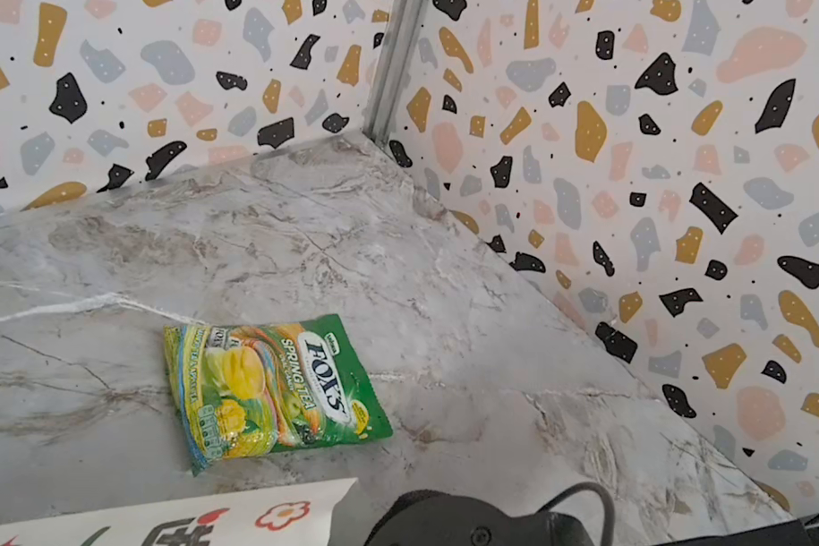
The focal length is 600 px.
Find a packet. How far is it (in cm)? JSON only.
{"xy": [272, 388], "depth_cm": 48.0}
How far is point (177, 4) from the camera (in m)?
0.561
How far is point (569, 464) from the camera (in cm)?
57.4
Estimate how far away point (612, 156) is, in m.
0.691
